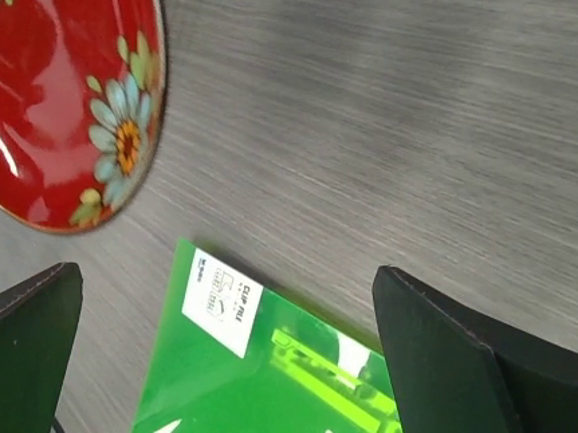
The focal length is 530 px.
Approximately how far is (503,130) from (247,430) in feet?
0.79

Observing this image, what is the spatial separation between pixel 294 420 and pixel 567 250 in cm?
18.0

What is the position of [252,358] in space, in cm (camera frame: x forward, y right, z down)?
(34.8, -2.5, 9.4)

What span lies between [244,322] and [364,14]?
0.692 ft

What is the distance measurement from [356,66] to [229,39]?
0.12m

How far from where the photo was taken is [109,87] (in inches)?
7.00

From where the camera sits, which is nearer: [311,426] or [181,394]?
[311,426]

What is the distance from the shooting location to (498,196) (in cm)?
27.0

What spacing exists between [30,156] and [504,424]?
0.20 m

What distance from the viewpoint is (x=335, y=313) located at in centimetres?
32.0

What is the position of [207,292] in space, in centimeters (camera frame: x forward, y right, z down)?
(37.2, -5.9, 5.4)

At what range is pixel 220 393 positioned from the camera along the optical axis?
1.198ft

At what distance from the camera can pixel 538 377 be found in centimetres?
7.5

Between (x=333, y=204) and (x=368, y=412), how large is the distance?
0.398 feet

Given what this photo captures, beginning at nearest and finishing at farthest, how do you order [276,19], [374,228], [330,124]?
[374,228] → [330,124] → [276,19]

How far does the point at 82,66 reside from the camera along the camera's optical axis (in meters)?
0.18

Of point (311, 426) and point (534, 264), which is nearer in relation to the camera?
point (534, 264)

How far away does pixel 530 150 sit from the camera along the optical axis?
0.862 ft

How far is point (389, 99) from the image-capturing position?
313 mm

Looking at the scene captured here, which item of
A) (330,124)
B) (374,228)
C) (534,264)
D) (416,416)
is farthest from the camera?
(330,124)

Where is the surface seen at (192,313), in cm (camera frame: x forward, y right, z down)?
(38.3, -7.2, 7.1)

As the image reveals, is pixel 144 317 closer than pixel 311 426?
No

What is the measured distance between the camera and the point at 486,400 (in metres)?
0.09
